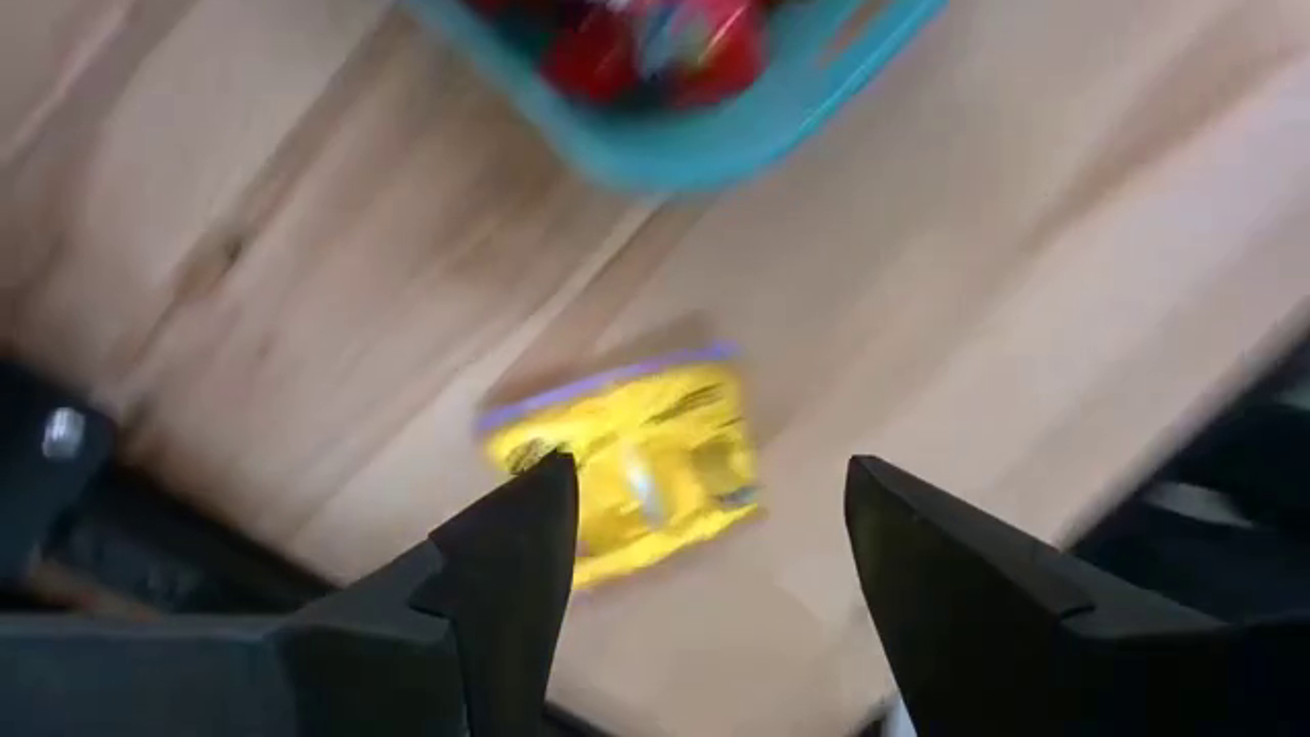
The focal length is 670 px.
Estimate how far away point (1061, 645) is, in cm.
6.0
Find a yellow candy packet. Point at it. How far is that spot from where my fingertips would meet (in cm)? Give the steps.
Where the fingertips would meet: at (720, 490), depth ≈ 11.0 cm
Yellow candy packet: at (647, 422), depth ≈ 22.0 cm
Forward = object depth - fingertip depth = 22.0 - 11.0 = 11.0 cm
Right of the fingertips ≈ -1.4 cm
Down from the fingertips ≈ -0.3 cm
Total distance = sqrt(forward^2 + right^2 + down^2) = sqrt(11.0^2 + (-1.4)^2 + (-0.3)^2) = 11.1 cm
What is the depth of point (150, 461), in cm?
19.7
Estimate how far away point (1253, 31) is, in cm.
24.2
